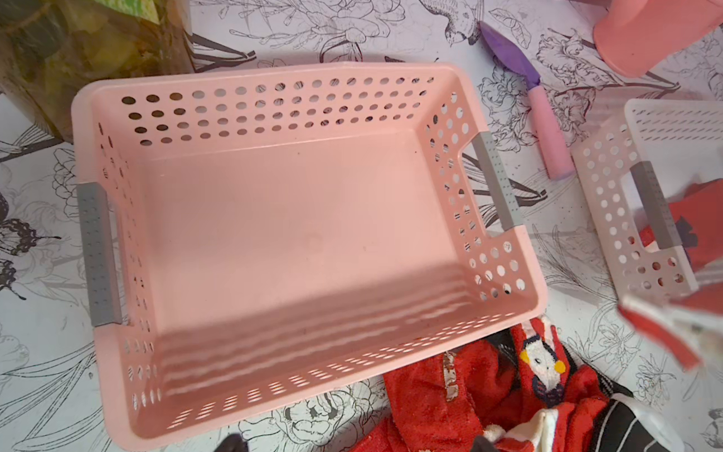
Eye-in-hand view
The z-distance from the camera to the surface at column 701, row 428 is 39 cm.
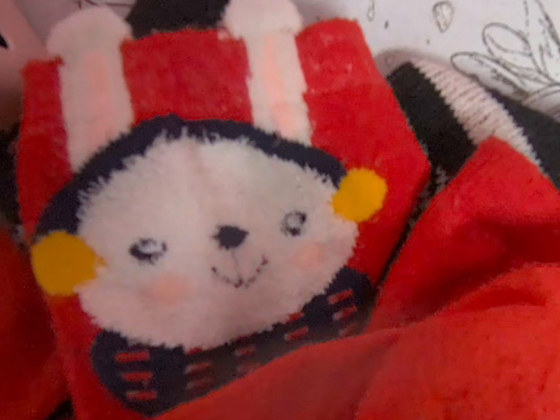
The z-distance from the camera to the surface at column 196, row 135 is 10 cm.
